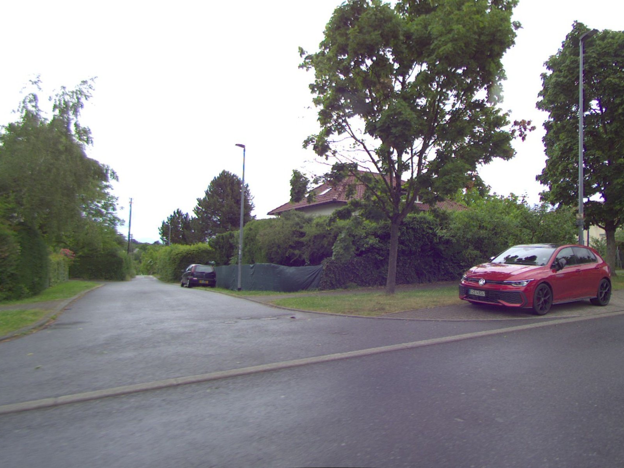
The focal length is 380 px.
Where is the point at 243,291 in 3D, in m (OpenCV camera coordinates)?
(-2.47, 2.02, 14.19)

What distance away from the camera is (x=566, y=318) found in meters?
7.08

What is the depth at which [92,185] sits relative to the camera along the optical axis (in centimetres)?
1715

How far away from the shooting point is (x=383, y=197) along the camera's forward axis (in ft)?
35.2

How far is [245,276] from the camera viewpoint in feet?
64.3

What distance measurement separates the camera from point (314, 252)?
17.0m

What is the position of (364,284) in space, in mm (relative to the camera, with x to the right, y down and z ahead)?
(2104, 1959, 15237)

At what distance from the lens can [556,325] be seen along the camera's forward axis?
6553 mm

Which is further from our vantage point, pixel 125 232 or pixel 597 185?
pixel 125 232

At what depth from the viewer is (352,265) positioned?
51.2 ft

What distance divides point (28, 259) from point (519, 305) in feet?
59.3

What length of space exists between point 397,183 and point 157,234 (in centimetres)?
5038

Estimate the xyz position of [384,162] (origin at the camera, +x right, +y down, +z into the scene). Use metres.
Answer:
(2.03, -1.90, 10.55)

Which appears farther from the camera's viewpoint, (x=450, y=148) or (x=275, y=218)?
(x=275, y=218)

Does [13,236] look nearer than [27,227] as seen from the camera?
Yes

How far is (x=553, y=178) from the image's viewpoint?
16.9 m

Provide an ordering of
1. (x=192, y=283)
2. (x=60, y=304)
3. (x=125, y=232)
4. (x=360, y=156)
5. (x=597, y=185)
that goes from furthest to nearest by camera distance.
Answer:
(x=125, y=232) → (x=192, y=283) → (x=597, y=185) → (x=360, y=156) → (x=60, y=304)

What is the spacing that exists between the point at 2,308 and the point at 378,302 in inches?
323

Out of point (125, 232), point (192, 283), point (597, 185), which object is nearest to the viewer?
point (597, 185)

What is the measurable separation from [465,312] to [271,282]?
400 inches

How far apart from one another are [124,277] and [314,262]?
89.6ft

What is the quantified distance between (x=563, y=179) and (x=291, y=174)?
1286cm

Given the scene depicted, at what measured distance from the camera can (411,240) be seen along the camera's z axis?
16.2 m
